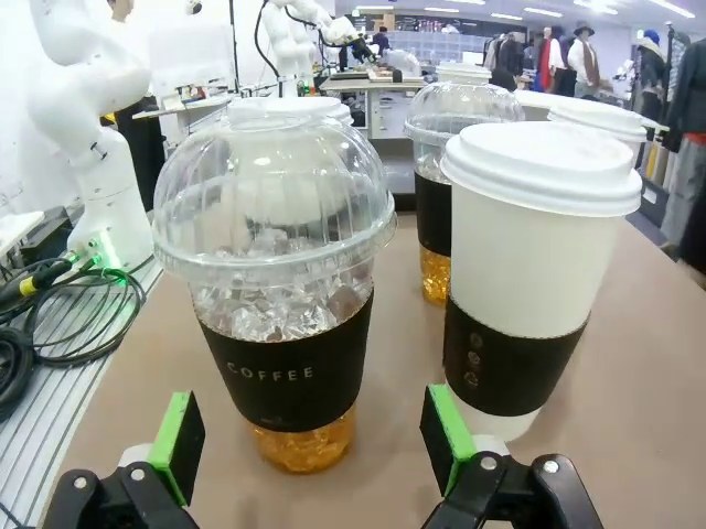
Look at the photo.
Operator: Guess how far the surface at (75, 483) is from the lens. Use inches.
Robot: The camera is 2.7 inches from the surface at (75, 483).
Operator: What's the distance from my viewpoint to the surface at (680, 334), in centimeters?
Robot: It's about 27.2 centimeters away.
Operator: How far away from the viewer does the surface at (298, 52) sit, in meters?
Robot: 2.096 meters from the camera.
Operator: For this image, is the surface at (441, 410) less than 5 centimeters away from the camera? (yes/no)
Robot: no
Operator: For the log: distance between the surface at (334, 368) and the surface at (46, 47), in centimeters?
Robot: I get 73.9 centimeters.
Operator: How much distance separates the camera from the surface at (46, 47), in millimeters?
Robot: I'd estimate 455 millimeters.
